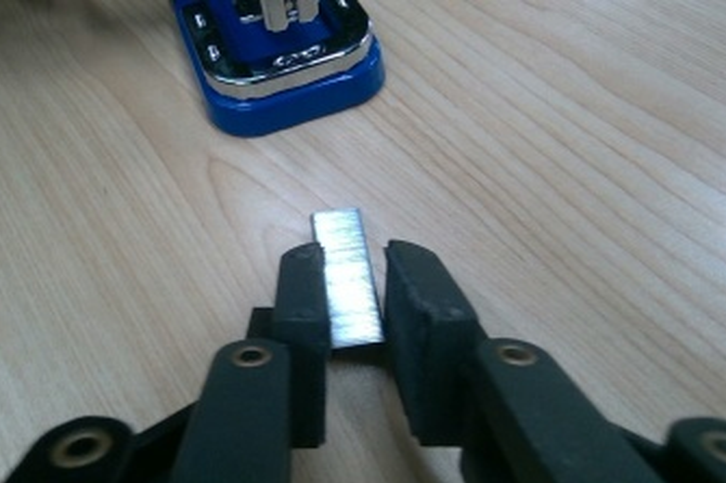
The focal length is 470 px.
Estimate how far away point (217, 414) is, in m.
0.056
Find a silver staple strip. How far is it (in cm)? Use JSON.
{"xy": [336, 224], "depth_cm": 10.0}
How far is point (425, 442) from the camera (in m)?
0.075
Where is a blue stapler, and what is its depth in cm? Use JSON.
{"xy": [284, 55], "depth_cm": 13.5}
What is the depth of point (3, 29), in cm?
17.9
